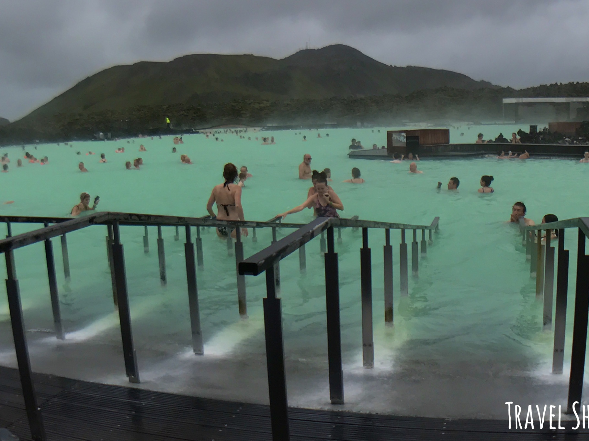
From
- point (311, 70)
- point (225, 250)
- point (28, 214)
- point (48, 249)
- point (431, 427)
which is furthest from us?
point (311, 70)

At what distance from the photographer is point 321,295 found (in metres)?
5.03

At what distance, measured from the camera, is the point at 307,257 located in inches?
263

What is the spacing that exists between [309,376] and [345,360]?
42 cm

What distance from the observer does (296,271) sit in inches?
233

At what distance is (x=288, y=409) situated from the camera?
1916mm

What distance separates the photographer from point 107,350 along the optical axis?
109 inches

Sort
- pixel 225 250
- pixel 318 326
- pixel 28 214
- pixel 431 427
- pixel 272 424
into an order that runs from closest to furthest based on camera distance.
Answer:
1. pixel 272 424
2. pixel 431 427
3. pixel 318 326
4. pixel 225 250
5. pixel 28 214

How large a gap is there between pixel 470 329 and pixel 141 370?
251 centimetres

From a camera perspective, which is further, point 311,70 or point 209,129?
point 209,129

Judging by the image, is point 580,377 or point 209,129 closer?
point 580,377

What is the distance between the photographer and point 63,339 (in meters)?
3.13

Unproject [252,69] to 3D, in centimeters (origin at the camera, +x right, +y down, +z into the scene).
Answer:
(-130, -465, 1678)

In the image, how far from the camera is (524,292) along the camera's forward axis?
16.5 ft

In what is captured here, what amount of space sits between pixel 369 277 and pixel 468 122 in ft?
49.4

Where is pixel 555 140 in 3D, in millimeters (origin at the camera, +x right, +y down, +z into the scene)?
(7482, -2286, 15398)

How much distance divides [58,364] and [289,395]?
1.16 m

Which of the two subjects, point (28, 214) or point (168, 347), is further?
point (28, 214)

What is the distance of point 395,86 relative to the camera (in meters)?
16.6

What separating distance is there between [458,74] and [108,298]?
13.1m

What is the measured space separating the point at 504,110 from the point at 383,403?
52.4ft

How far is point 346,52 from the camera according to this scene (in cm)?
1576

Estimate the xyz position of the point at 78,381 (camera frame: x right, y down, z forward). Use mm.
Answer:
(-884, 658, 2262)
